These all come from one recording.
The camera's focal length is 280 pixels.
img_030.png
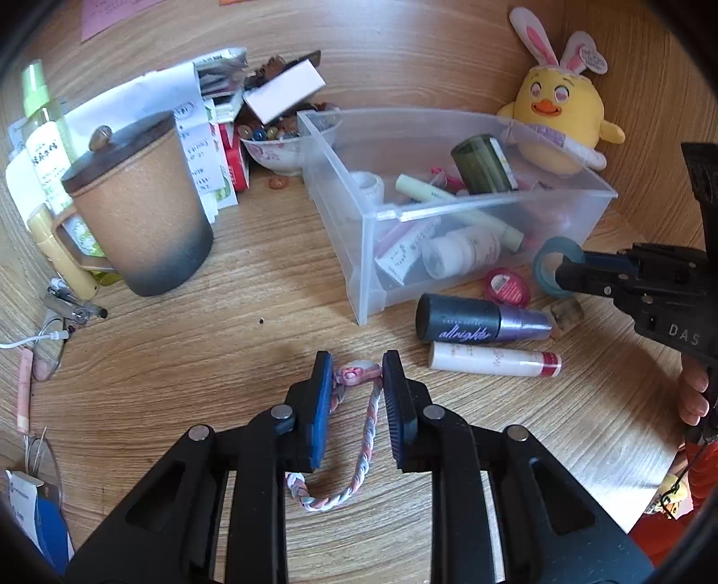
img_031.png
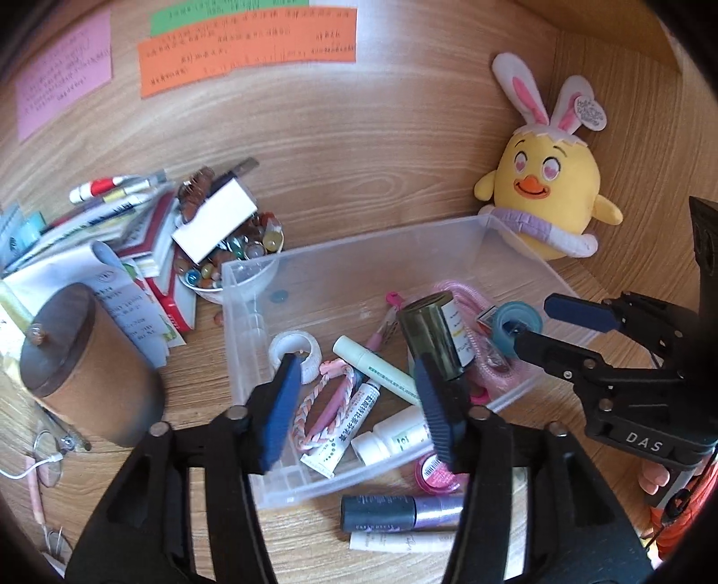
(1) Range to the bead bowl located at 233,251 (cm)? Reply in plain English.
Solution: Roughly 23 cm.
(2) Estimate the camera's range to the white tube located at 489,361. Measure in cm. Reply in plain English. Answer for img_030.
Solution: The depth is 13 cm.
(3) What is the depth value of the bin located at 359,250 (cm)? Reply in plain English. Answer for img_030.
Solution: Roughly 12 cm from the viewpoint.
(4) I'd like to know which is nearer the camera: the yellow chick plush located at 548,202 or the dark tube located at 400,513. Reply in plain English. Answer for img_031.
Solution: I'd say the dark tube.
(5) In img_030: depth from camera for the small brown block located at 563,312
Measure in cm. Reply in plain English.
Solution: 15 cm.
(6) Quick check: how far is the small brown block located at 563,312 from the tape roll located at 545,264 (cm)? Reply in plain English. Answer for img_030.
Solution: Estimated: 4 cm.
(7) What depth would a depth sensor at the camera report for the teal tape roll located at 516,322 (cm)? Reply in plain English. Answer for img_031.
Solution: Looks like 18 cm.
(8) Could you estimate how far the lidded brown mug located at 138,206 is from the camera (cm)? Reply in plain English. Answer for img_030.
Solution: The depth is 12 cm.
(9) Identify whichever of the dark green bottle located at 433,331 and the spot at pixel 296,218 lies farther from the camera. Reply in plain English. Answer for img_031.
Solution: It would be the spot at pixel 296,218.
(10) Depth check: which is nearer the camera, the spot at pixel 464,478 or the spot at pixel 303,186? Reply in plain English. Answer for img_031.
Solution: The spot at pixel 464,478.
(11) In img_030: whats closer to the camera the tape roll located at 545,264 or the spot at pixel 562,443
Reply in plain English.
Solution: the spot at pixel 562,443
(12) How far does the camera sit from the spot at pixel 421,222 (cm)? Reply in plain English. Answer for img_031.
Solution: I'd estimate 38 cm.
